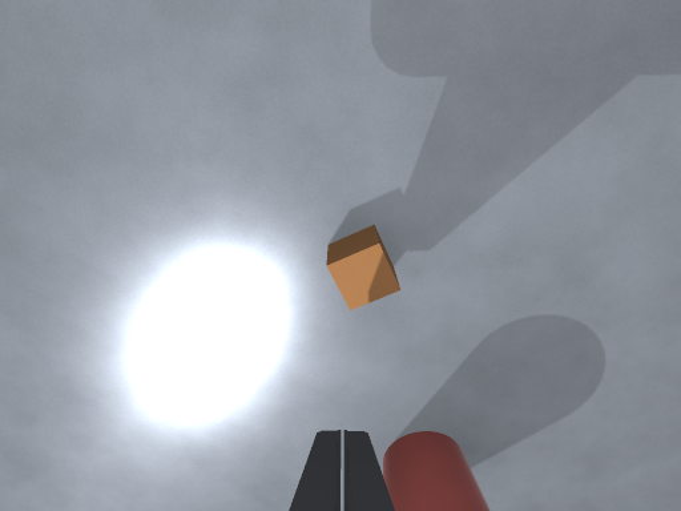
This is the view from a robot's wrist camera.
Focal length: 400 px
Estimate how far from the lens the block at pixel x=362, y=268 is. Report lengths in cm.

Its depth is about 16 cm.

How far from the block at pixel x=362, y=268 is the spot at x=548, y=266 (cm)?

Around 9 cm.

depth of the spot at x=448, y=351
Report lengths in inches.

8 in from the camera.

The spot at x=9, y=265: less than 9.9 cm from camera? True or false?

false

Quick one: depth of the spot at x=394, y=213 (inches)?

The camera is 7 in from the spot at x=394, y=213.

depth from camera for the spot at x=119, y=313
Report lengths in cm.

The depth is 20 cm.

